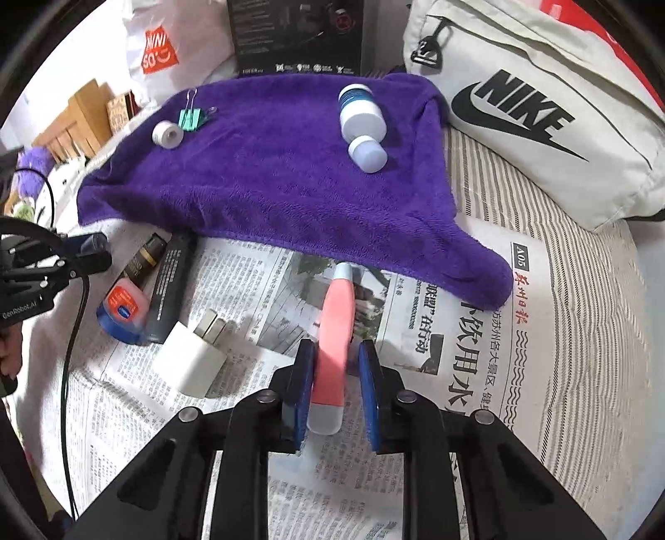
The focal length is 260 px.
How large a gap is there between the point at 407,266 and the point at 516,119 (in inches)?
7.53

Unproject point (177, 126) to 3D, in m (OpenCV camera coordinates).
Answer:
(-0.174, -0.169, 0.198)

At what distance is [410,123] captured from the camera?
206mm

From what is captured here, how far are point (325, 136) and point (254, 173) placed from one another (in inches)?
2.89

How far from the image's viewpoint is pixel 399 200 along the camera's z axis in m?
0.17

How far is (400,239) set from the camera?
0.395 feet

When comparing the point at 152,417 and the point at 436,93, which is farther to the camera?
the point at 436,93

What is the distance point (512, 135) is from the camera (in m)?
0.17

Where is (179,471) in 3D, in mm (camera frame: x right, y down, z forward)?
(-37, 44, 38)

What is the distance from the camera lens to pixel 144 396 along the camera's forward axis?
10.7 centimetres

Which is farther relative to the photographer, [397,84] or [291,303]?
[397,84]

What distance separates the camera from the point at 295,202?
0.400 ft

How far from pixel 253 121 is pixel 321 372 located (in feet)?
0.83

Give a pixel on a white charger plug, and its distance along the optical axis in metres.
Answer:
(193, 361), 0.099 metres

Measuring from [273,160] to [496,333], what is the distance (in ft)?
0.67

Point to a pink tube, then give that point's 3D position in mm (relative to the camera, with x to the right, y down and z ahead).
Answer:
(334,332), at (-2, 24, 122)

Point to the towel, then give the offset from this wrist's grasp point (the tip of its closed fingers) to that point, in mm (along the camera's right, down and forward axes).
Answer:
(270, 178), offset (-52, -116, 49)

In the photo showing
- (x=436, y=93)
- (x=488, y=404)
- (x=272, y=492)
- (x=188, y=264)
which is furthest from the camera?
(x=436, y=93)

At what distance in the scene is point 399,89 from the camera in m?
0.20

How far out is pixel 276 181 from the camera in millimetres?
176
